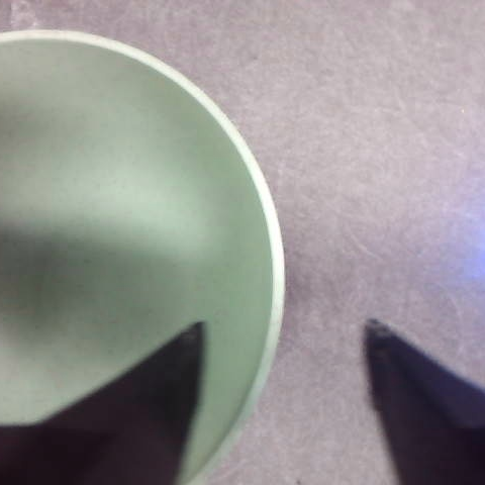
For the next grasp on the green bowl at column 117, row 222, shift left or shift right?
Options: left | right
left
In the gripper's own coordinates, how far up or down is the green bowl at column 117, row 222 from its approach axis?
Up by 0.5 centimetres.
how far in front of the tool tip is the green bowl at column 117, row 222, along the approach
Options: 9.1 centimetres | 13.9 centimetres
9.1 centimetres
